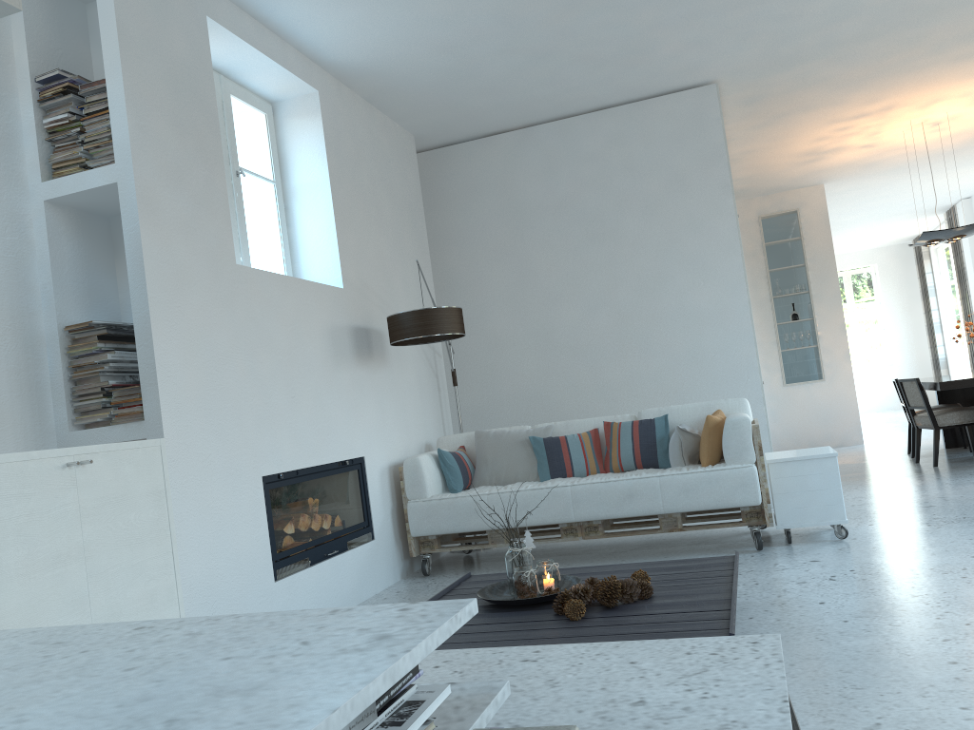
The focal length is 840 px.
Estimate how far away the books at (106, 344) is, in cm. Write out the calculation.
Endpoints: (70, 345), (135, 345)
Actual size ~ 28.3 cm
Size in the image = 135 - 70 = 65 px
Depth = focal length * actual size / size in the image = 840 * 28.3 / 65 = 365.7 cm
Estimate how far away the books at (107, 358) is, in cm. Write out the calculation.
Endpoints: (70, 360), (136, 355)
Actual size ~ 28.9 cm
Size in the image = sqrt((136 - 70)**2 + (360 - 355)**2) = 66 px
Depth = focal length * actual size / size in the image = 840 * 28.9 / 66 = 367.8 cm
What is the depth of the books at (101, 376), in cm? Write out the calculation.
Endpoints: (70, 377), (138, 379)
Actual size ~ 29.6 cm
Size in the image = sqrt((138 - 70)**2 + (379 - 377)**2) = 68 px
Depth = focal length * actual size / size in the image = 840 * 29.6 / 68 = 365.6 cm
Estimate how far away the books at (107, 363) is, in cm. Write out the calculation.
Endpoints: (70, 364), (137, 363)
Actual size ~ 29.3 cm
Size in the image = sqrt((137 - 70)**2 + (364 - 363)**2) = 67 px
Depth = focal length * actual size / size in the image = 840 * 29.3 / 67 = 367.3 cm
